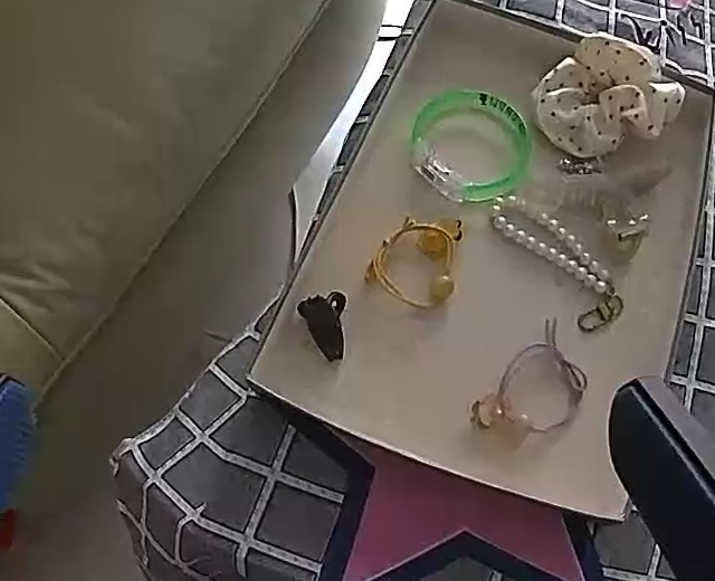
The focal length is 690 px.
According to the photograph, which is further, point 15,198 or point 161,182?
point 161,182

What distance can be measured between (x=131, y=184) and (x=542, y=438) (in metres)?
0.394

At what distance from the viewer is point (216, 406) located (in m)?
0.424

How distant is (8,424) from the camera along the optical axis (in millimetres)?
102

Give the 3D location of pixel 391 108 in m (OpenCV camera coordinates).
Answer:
(0.022, -0.115, 0.430)

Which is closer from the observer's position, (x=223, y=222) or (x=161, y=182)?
(x=161, y=182)

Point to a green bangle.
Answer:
(473, 130)

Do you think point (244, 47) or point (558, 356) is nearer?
point (558, 356)

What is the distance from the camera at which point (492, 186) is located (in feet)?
1.342

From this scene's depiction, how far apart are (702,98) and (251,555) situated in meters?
0.403

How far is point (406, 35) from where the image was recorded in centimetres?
44.8

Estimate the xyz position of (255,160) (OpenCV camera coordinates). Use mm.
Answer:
(-108, -137, 714)

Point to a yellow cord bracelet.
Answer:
[411,263]

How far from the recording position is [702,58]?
0.469 meters

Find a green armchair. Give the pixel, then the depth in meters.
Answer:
(44, 87), 0.568 meters

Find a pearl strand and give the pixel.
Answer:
[551,244]

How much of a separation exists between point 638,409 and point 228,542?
29.3 cm

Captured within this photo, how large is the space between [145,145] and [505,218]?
0.327 metres

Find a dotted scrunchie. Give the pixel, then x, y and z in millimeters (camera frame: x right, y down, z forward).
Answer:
(607, 94), at (162, -121, 410)

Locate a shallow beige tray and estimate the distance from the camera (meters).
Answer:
[658, 358], 0.384 meters

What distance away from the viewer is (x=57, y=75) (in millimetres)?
573

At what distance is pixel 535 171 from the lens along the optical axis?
0.424 m

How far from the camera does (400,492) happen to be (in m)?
0.361
